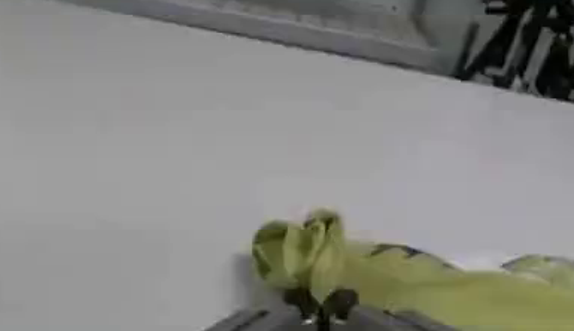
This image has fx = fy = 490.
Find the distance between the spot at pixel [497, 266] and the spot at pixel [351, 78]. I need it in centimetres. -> 31.4 centimeters
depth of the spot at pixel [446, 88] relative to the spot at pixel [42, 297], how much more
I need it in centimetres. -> 37.1 centimeters
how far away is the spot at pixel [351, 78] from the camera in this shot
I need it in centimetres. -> 56.2 centimeters
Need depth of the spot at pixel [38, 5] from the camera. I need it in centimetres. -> 59.7 centimeters
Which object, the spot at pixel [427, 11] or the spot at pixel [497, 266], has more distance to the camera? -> the spot at pixel [427, 11]
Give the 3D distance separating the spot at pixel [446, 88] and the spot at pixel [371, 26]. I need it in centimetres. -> 61.2 centimeters
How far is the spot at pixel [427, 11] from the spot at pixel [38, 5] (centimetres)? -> 88.1 centimeters
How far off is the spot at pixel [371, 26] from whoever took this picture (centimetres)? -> 115.5 centimeters
